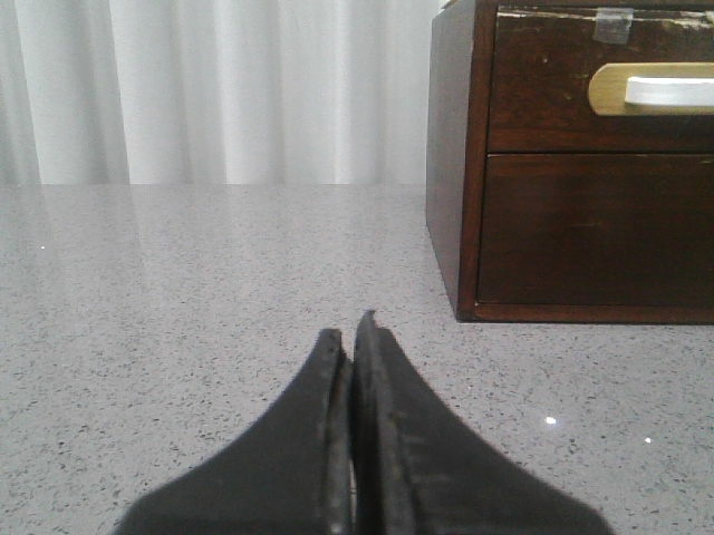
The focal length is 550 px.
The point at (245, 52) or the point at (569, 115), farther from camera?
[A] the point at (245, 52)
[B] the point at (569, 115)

A

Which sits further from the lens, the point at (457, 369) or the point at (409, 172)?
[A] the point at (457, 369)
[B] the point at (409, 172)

B

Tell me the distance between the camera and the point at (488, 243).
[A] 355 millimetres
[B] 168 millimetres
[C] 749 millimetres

A

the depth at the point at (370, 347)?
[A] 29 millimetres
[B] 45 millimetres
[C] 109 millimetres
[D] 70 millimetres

C

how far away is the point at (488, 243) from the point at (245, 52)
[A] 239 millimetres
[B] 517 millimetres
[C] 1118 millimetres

B

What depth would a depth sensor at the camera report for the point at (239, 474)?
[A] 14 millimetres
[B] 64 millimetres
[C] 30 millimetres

B

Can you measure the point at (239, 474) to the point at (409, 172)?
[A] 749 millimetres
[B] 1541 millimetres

A

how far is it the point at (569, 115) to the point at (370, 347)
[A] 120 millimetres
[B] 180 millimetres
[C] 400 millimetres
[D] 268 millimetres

D

